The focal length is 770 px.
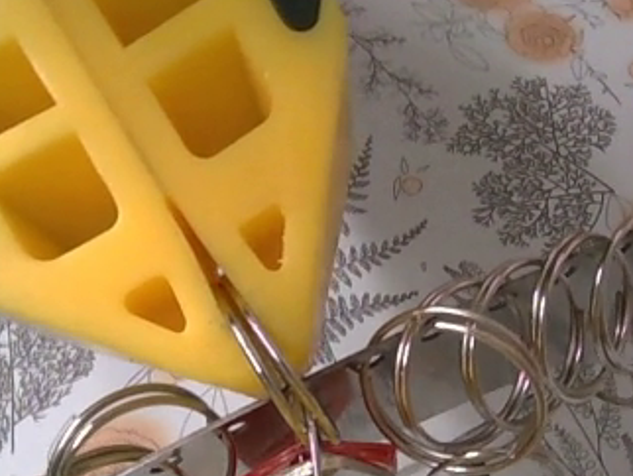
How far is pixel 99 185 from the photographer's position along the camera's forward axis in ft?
0.270

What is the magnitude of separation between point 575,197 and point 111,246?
21.6 centimetres

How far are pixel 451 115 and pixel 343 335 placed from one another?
99mm

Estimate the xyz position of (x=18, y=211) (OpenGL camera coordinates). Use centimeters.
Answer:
(-3.1, 0.3, -7.9)

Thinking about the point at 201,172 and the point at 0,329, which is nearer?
the point at 201,172

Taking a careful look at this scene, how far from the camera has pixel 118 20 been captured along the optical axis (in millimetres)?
80

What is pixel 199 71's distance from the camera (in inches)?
3.13

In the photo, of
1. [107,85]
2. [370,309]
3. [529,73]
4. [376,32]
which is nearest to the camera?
[107,85]

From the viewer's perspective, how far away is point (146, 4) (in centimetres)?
8.1

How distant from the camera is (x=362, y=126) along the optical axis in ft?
0.959

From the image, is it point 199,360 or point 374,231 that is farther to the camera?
point 374,231

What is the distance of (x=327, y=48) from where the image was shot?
0.258 ft

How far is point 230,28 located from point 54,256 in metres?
0.030

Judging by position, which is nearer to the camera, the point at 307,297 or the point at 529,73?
the point at 307,297

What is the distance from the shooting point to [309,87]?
3.09 inches

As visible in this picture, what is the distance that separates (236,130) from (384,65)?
0.231m

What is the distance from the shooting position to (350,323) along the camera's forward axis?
0.806ft

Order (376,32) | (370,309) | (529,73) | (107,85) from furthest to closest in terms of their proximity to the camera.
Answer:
(376,32)
(529,73)
(370,309)
(107,85)

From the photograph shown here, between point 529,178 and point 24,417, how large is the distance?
0.186m

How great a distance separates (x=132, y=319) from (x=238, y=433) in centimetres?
5.2

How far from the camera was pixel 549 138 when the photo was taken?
0.913 feet

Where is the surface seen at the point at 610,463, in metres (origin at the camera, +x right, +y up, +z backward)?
(0.081, -0.062, -0.212)

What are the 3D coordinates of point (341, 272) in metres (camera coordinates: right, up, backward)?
(0.008, -0.011, -0.257)
